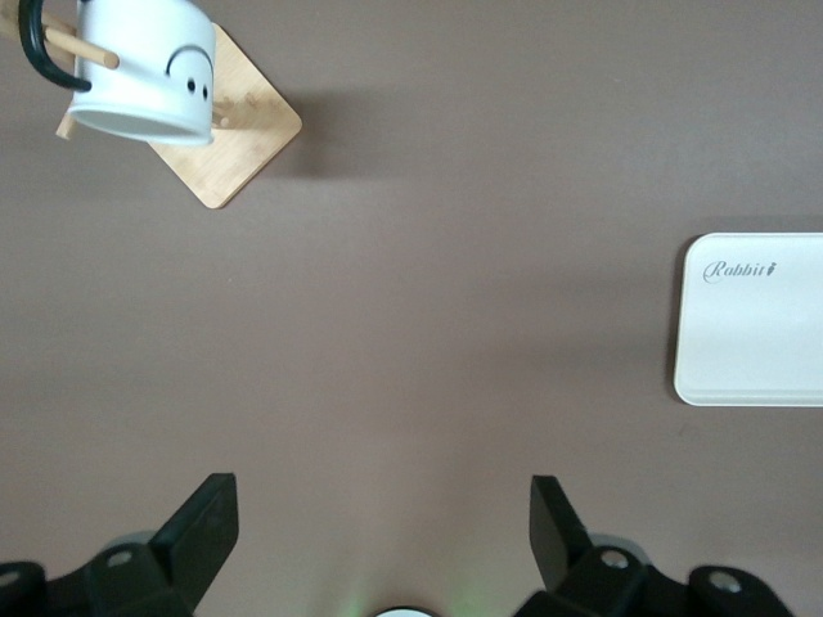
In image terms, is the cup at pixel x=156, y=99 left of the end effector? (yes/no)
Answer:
Yes
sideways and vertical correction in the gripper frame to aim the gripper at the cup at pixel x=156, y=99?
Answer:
It's 16.5 centimetres to the left and 19.1 centimetres up.
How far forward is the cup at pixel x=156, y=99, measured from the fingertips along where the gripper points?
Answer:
Roughly 18.6 centimetres ahead of the tips.
